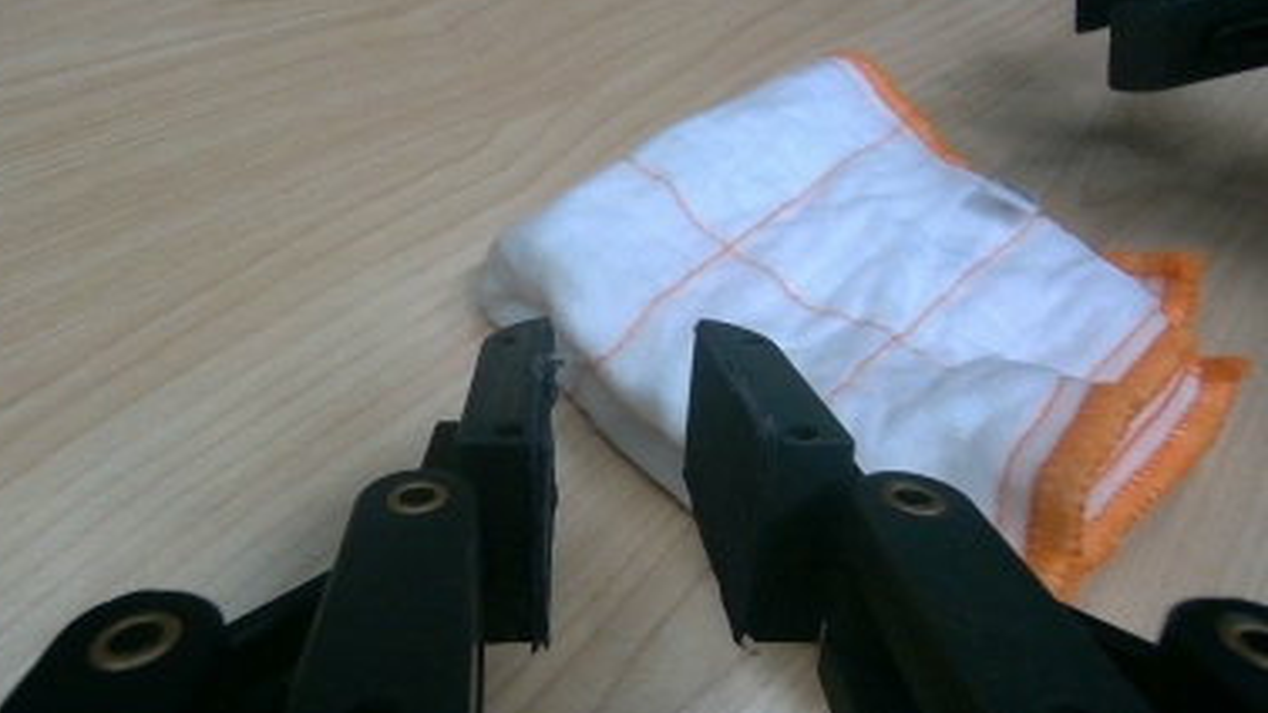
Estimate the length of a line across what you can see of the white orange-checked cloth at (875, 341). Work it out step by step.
True span ≈ 13.6 cm
Endpoints: (599, 171), (1146, 509)
Apparent span = √((1146 - 599)² + (509 - 171)²) = 643 px
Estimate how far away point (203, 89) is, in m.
0.203
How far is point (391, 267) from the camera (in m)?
0.176
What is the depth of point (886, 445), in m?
0.138
